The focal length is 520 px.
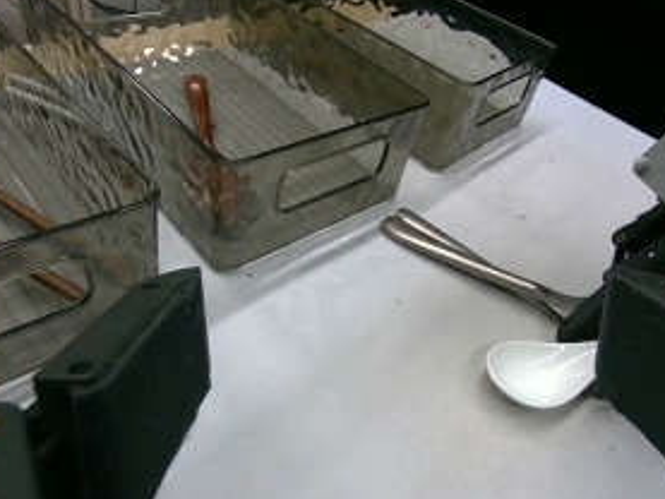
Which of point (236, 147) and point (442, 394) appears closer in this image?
point (442, 394)

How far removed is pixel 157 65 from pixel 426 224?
0.265 m

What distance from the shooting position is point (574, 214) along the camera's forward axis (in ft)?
1.316

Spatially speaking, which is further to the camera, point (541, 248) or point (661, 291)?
point (541, 248)

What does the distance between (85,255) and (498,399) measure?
20.7 centimetres

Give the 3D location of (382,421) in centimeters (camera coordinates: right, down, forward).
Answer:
(2.4, 8.2, 24.7)

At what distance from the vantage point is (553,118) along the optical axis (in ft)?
1.698

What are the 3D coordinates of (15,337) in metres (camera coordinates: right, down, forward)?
(-0.125, 0.035, 0.212)

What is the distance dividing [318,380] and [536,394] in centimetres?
11.1

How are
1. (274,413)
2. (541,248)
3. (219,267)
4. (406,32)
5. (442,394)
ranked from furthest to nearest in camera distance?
(406,32) → (541,248) → (219,267) → (442,394) → (274,413)

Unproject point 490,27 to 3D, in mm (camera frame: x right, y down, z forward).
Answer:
(147, -206, 478)

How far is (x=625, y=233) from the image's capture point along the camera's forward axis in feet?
0.891

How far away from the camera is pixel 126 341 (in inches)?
2.86

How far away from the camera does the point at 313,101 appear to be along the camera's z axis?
409 mm

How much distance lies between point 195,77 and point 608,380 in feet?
1.271

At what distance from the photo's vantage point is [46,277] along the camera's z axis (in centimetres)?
25.4

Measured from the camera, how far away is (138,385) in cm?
7.3

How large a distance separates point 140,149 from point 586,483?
0.296m

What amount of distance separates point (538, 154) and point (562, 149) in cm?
3.4

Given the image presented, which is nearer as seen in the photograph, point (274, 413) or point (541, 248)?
point (274, 413)

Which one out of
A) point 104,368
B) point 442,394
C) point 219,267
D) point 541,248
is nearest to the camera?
point 104,368

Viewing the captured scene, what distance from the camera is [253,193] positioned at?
26.5 centimetres

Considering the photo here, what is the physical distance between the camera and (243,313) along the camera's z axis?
0.914 ft
